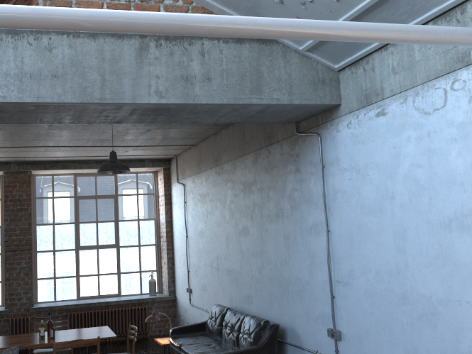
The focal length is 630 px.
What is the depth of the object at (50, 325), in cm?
861.3
